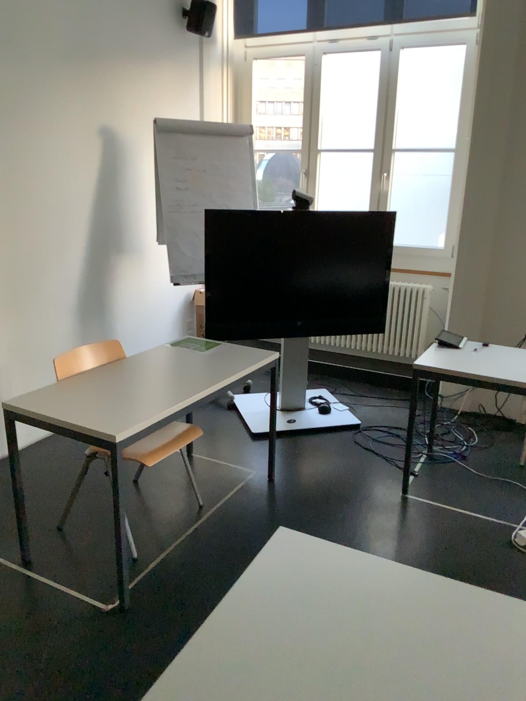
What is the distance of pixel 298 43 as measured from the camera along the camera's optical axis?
461 cm

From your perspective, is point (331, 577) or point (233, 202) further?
point (233, 202)

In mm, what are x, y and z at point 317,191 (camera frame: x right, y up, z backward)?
(475, 1284, -4930)

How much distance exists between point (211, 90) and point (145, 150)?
1064 mm

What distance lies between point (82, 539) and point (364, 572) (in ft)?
5.54

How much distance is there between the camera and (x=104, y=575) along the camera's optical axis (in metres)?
2.40

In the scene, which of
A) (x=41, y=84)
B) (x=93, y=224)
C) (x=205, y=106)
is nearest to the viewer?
(x=41, y=84)

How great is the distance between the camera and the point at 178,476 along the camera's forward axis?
3166mm

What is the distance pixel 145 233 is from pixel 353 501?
8.07 ft

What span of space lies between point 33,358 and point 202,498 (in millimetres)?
1343

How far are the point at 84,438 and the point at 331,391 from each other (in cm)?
271

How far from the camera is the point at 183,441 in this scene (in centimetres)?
240

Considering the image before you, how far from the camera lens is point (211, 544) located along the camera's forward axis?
2.60 metres

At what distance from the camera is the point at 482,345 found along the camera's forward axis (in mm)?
3711

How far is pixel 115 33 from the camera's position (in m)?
3.65

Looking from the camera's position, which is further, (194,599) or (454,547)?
(454,547)

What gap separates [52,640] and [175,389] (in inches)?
40.3

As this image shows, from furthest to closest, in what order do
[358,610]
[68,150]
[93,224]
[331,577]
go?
[93,224] > [68,150] > [331,577] > [358,610]

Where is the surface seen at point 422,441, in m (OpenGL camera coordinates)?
(1.02, -0.62, -3.69)

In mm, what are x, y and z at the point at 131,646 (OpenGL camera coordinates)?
(-455, -1059, -2025)

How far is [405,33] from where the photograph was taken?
426 centimetres

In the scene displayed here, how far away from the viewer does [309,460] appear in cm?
344

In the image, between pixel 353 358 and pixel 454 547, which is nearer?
pixel 454 547
